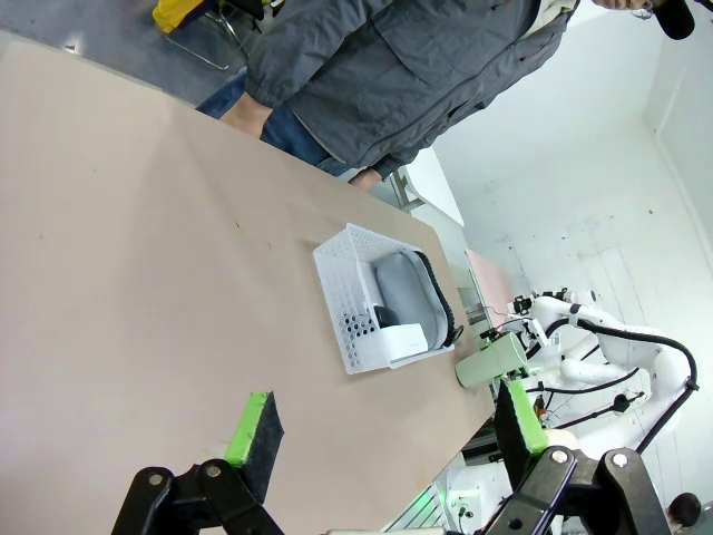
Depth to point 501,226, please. 10.9 ft
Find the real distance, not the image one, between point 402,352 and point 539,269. 9.5 ft
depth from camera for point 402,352 1.8 ft
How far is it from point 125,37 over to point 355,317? 6.5 ft
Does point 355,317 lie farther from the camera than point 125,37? no
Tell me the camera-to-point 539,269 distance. 10.1 ft
